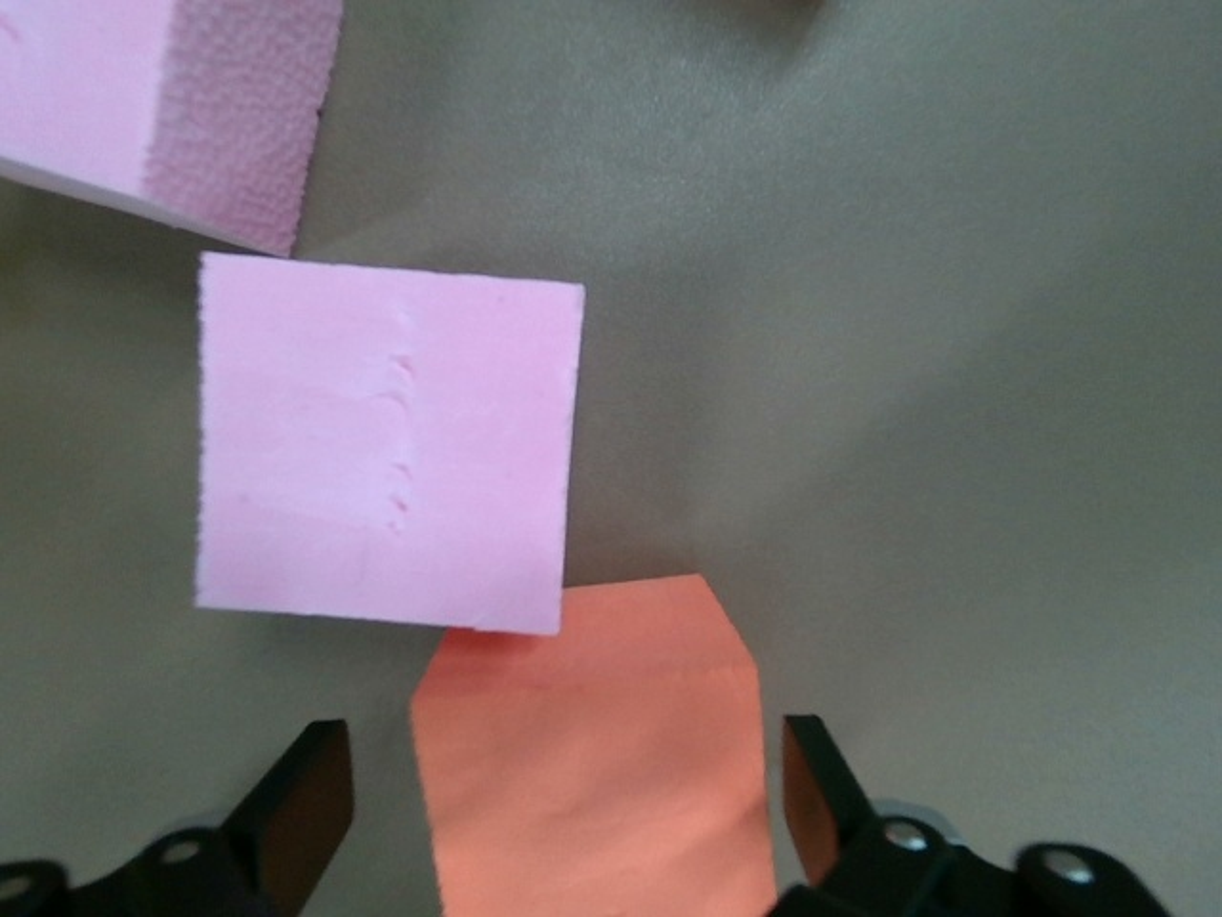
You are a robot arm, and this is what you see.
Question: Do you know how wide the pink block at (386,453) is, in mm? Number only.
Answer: 61

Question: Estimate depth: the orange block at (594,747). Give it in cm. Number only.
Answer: 12.8

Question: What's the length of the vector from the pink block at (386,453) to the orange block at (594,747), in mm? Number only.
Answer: 62

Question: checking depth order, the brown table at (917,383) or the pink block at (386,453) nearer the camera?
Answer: pink block

